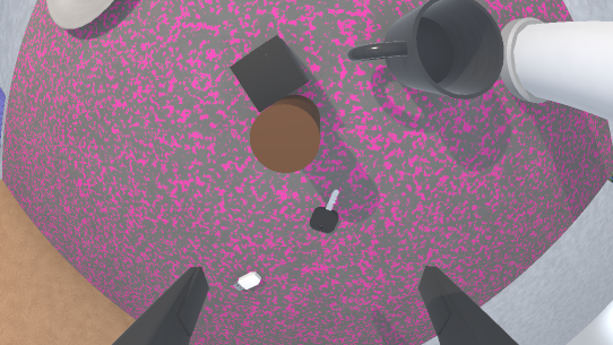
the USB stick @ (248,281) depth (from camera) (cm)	29.8
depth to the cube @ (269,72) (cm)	18.0
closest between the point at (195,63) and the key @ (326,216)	point at (195,63)
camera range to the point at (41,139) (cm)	25.1
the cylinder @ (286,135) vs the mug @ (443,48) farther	mug
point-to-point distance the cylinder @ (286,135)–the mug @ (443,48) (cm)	16.4
